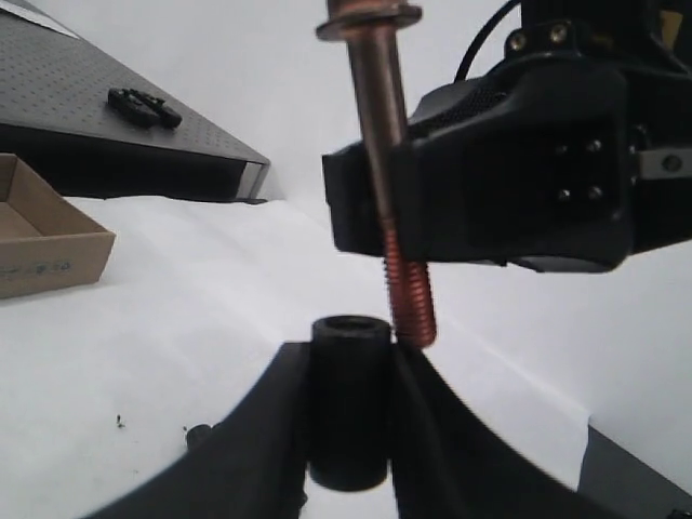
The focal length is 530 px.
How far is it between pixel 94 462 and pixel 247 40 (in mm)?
804

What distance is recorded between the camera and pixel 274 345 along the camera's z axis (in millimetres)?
513

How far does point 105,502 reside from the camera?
290mm

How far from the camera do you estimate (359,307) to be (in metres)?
0.688

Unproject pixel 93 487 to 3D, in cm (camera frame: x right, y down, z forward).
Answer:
(-13.8, 13.7, 29.5)

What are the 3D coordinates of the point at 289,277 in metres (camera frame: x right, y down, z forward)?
(-0.073, 0.052, 0.673)

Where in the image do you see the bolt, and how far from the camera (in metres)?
(375, 162), 0.107 metres

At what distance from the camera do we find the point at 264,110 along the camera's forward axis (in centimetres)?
96.1

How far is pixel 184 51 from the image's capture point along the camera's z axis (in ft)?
3.419

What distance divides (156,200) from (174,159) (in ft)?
0.325

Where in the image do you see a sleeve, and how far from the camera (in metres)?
(348, 400), 0.105 metres

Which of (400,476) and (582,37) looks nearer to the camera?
(400,476)

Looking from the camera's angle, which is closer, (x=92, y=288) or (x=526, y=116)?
(x=526, y=116)

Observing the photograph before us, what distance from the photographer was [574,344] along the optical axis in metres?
0.737

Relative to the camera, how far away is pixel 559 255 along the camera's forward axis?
0.428ft

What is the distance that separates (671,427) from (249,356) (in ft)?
1.856

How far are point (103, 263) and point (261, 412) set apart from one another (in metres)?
0.432

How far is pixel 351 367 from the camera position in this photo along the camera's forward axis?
10.5cm

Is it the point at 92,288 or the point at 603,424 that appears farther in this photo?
the point at 603,424
